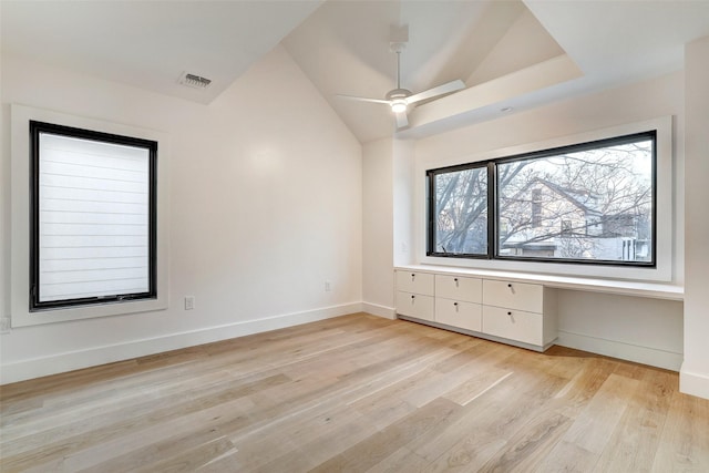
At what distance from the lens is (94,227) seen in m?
2.93

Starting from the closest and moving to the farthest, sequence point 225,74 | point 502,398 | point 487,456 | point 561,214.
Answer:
point 487,456 → point 502,398 → point 225,74 → point 561,214

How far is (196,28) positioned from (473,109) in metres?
2.69

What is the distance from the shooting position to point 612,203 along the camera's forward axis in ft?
10.3

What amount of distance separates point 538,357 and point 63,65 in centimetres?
482

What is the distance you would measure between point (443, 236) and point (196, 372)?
11.1ft

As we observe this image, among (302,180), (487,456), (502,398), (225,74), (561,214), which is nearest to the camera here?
(487,456)

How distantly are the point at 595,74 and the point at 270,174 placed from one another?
10.9ft

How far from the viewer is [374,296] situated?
188 inches

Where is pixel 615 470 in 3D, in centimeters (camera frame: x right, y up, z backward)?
(127, -113, -160)

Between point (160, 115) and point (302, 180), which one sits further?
point (302, 180)

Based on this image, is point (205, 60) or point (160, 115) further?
point (160, 115)

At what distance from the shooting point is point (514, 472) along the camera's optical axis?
1.59 m

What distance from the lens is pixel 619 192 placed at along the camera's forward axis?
3102mm

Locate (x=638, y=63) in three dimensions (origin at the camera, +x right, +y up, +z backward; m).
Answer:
(2.26, 1.38, -2.63)

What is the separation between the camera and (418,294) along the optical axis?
4230 mm

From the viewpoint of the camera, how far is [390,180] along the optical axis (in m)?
4.57

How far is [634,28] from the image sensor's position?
2232 millimetres

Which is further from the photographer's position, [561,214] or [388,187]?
[388,187]

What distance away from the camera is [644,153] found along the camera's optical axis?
9.71ft

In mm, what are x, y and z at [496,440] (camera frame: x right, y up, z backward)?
(793, -1135, -1841)

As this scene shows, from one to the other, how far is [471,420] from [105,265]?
3.25 m

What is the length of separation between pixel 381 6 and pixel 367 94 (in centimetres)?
104
